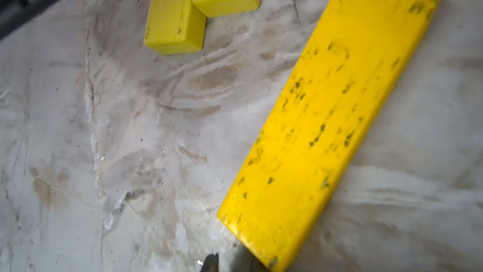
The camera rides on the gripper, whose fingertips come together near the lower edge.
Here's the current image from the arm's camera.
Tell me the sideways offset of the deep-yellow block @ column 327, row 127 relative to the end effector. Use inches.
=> 1.1 inches right
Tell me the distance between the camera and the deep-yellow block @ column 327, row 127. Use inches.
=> ~3.1 inches
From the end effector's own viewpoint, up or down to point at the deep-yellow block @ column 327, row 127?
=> up
